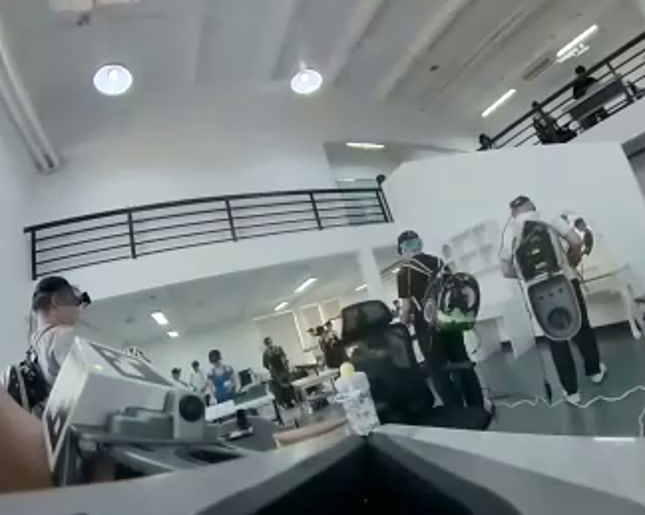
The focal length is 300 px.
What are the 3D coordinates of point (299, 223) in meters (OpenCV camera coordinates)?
(-0.398, -0.585, 5.232)

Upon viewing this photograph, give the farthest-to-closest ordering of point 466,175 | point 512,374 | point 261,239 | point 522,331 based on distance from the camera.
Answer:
point 261,239 > point 466,175 > point 522,331 > point 512,374

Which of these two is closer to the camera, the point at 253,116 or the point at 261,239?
the point at 261,239

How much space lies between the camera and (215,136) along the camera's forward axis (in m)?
5.190

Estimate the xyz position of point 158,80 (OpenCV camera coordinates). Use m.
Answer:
(-2.927, -3.098, 4.732)

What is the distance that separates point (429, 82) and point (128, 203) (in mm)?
6525

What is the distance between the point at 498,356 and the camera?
362.5 centimetres

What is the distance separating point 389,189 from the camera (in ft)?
18.715

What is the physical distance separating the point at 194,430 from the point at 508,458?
55.0 centimetres

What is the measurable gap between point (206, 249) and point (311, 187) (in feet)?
7.293

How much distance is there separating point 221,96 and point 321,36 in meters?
2.150

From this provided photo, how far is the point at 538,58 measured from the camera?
5212mm

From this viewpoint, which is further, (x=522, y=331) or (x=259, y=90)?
(x=259, y=90)

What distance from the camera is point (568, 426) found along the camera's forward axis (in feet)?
4.462

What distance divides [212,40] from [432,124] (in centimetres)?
554.4

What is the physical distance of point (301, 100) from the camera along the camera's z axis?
609.3 cm

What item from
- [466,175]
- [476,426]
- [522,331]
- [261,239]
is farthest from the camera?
[261,239]

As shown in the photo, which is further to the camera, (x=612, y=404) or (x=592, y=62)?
(x=592, y=62)

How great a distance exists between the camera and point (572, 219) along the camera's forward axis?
9.421ft

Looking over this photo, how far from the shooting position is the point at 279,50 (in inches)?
204.21

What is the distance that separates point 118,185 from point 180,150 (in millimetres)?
1153

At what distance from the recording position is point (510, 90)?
6256mm

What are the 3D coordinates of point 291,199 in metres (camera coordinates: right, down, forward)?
(-0.548, -1.013, 5.312)
